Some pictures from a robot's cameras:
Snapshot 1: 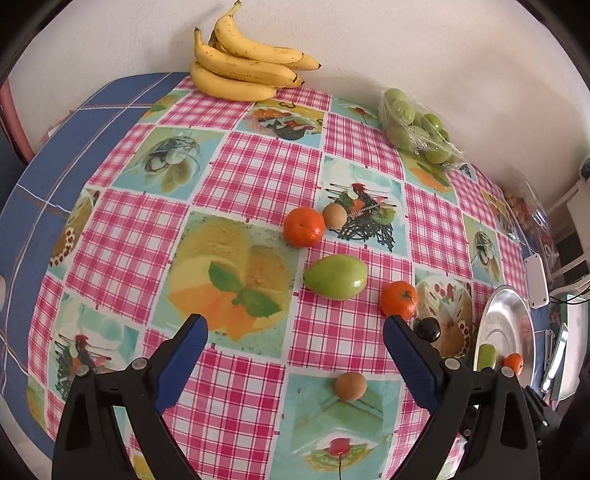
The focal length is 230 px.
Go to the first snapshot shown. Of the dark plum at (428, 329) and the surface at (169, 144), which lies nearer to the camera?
dark plum at (428, 329)
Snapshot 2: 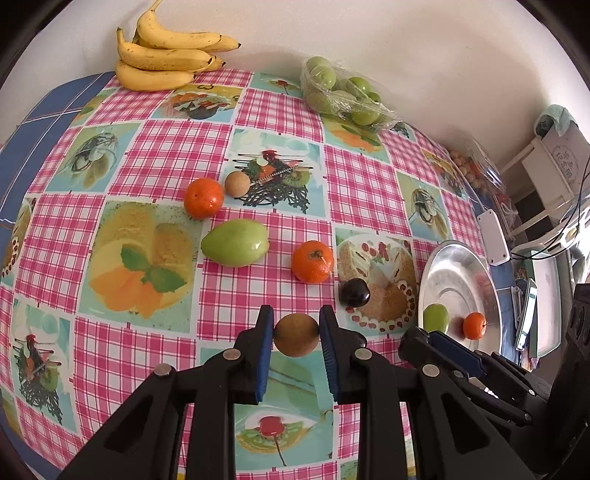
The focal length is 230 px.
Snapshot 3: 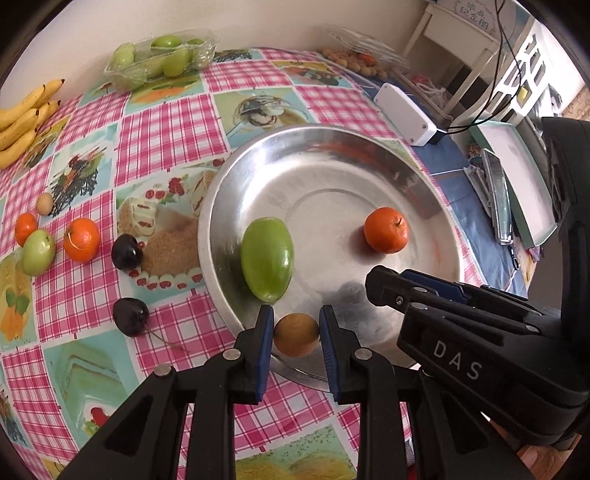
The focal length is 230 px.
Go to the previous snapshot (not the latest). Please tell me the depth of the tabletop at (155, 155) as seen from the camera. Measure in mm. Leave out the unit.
206
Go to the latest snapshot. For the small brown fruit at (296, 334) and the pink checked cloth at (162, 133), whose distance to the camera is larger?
pink checked cloth
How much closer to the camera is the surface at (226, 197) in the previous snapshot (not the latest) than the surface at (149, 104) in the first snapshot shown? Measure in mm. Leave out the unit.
55
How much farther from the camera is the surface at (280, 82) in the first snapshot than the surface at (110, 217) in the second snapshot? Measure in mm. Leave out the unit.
105
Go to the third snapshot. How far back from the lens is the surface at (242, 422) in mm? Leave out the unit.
126
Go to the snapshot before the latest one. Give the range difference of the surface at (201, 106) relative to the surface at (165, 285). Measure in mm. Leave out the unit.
83
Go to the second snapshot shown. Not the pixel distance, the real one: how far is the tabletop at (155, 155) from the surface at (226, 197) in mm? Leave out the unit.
107
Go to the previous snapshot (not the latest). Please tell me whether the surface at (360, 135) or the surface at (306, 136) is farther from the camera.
surface at (360, 135)
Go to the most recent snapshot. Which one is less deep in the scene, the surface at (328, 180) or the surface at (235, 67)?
surface at (328, 180)
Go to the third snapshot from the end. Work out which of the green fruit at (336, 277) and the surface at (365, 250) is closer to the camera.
green fruit at (336, 277)
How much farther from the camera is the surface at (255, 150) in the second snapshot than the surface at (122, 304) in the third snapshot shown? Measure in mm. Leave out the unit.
129
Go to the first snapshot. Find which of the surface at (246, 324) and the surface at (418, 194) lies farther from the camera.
surface at (418, 194)
